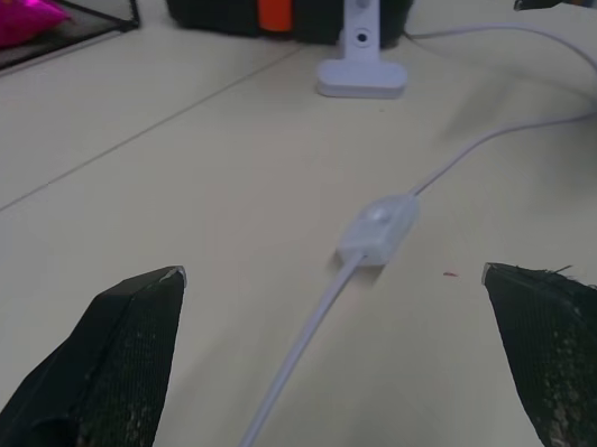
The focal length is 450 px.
I need to know if the point at (543, 275) is closer than 40 mm to the camera. Return a boolean.
False
I need to know if the point at (318, 310) is closer than 500 mm to the camera. Return a boolean.
True
I need to know if the point at (350, 102) is closer than 300 mm to the camera. Return a boolean.
False
